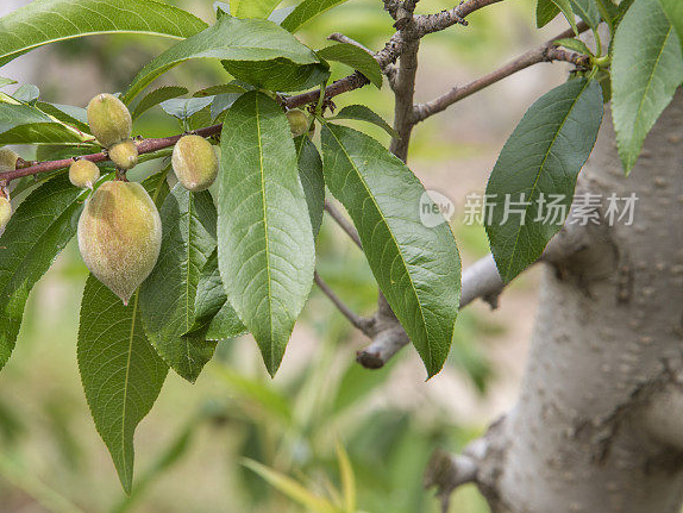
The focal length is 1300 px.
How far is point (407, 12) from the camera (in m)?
0.422
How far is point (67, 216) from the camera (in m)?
0.458
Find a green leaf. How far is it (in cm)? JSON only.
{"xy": [60, 29], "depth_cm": 42.7}
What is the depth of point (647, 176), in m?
0.605
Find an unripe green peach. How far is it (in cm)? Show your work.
Pixel: (120, 236)
Edges: (118, 180), (125, 304)
Apparent size = √((125 − 118)² + (304 − 180)²) = 124 px
Actual size ≈ 4.2 cm
Depth = focal length × actual size ÷ apparent size = 1300 × 4.2 ÷ 124 = 44.0 cm
